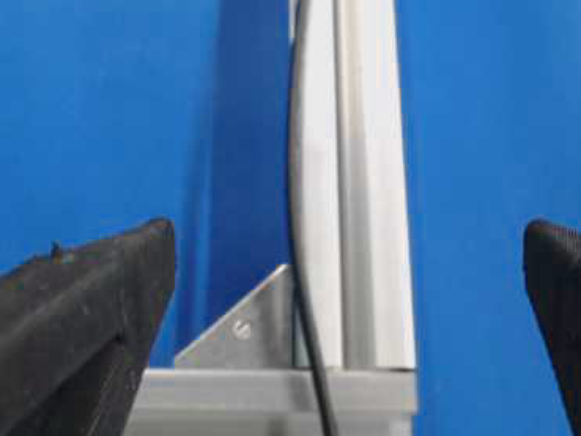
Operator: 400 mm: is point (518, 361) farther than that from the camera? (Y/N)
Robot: N
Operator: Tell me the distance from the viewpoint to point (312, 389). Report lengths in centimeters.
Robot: approx. 25.0 cm
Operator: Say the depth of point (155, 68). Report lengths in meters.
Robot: approx. 0.318 m
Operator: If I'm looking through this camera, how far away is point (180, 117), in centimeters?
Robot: approx. 31.0 cm
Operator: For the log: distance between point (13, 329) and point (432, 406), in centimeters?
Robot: approx. 19.6 cm
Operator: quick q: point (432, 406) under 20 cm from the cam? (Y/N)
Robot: N
